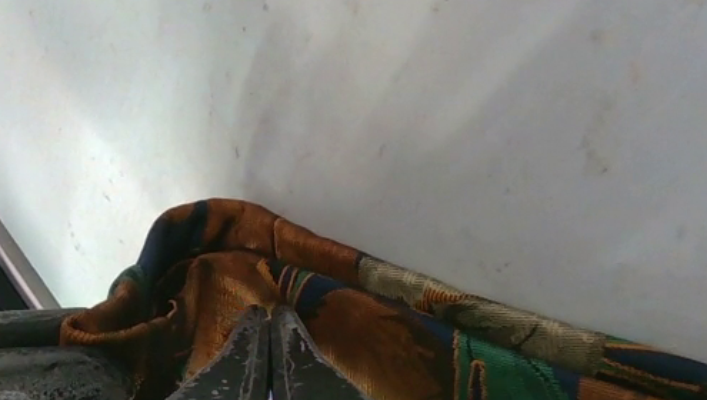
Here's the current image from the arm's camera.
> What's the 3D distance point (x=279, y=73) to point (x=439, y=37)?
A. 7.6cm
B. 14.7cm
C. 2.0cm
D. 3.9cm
D
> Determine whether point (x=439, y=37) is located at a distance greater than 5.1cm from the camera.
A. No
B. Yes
B
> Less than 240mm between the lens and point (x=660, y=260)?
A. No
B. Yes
B
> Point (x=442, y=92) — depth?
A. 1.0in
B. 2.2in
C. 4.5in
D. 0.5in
C
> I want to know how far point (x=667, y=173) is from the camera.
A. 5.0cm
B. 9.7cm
B
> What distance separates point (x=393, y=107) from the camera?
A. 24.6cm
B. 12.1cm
B
